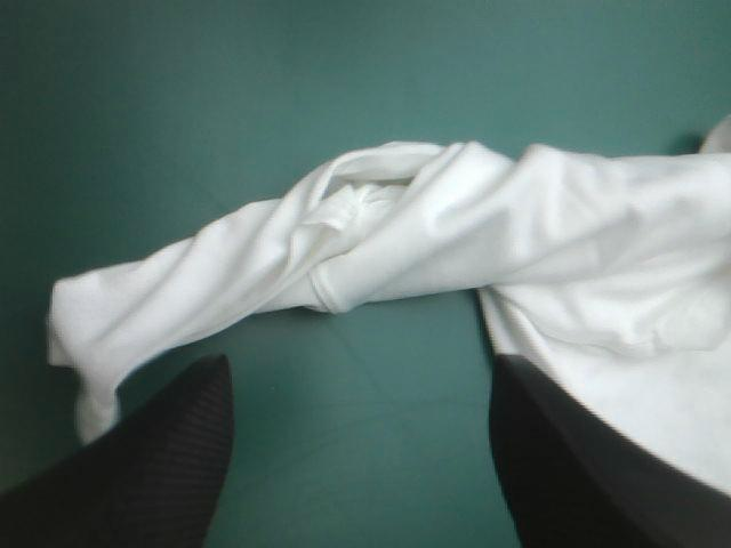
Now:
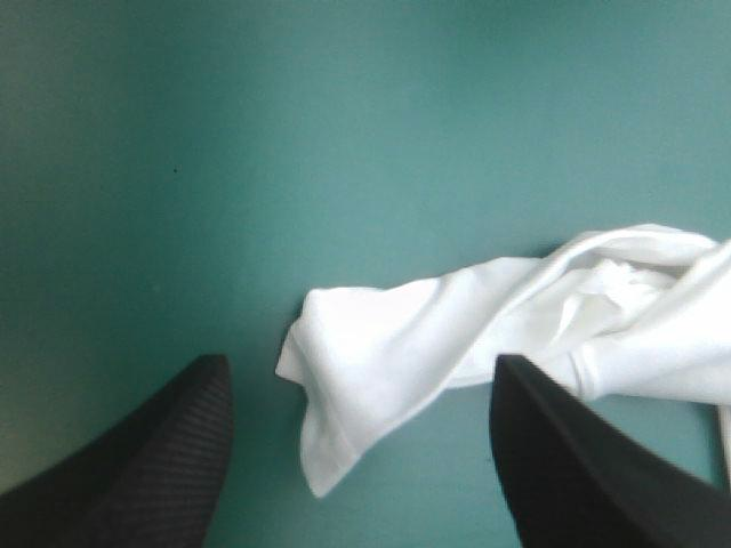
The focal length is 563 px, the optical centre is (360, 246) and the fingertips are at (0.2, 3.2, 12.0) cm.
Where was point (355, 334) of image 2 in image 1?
[102, 310]
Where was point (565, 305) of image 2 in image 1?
[295, 237]
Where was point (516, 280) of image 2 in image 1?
[261, 222]
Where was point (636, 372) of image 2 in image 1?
[368, 280]
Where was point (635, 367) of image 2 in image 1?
[364, 276]
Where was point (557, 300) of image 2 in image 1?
[291, 233]
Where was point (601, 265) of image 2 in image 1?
[338, 192]
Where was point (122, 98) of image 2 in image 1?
out of view
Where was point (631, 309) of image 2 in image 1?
[364, 226]
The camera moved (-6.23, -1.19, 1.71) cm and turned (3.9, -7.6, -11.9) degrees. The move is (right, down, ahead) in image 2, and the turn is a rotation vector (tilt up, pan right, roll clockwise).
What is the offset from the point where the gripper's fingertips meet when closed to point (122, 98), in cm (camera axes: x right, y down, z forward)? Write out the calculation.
Match in image 1: out of view, so can't triangulate
Depth by eye ~ 21.2 cm
Right of the camera = (x - centre x) * depth / focal length = (122 - 360) * 21.2 / 563 = -9.0 cm
Down from the camera = (y - centre y) * depth / focal length = (98 - 246) * 21.2 / 563 = -5.6 cm
Offset = (right, down, depth) - fingertips = (-9.0, -5.6, 21.2) - (0.2, 3.2, 12.0) = (-9.2, -8.8, 9.2) cm
Is that point where the fingertips would close? no
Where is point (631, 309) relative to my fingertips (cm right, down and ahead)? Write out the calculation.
Match in image 1: (364, 226)
Lens distortion: small
Corrected for the turn = (364, 226) rotated by (-3.9, 7.6, 11.9) degrees = (439, 273)
Shift in x = 439 - 631 = -192 px
Pixels from centre = 439 - 360 = 79 px
Depth = (focal length * move right - pixels from centre * move ahead) / shift = (563 * (-6.23) - 79 * 1.71) / (-192) = (-3507.49 - 135.09) / (-192) = -3642.58 / (-192) = 19.0 cm
Right of the camera = (x - centre x) * depth / focal length = (631 - 360) * 19.0 / 563 = 9.1 cm
Down from the camera = (y - centre y) * depth / focal length = (309 - 246) * 19.0 / 563 = 2.1 cm
Offset = (right, down, depth) - fingertips = (9.1, 2.1, 19.0) - (0.2, 3.2, 12.0) = (8.9, -1.1, 7.0) cm
Is that point where the fingertips would close? no
